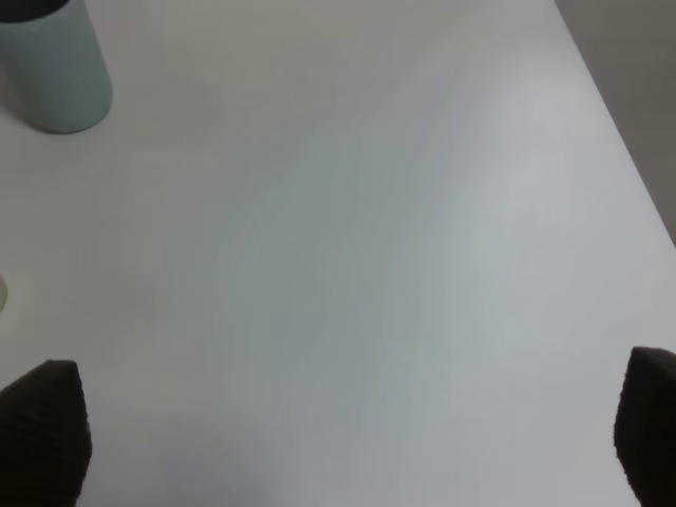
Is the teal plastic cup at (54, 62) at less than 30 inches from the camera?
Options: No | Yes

Yes

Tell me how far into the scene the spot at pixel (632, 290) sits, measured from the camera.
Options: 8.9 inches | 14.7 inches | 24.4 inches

14.7 inches

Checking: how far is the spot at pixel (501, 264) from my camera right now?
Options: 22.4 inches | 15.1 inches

15.1 inches

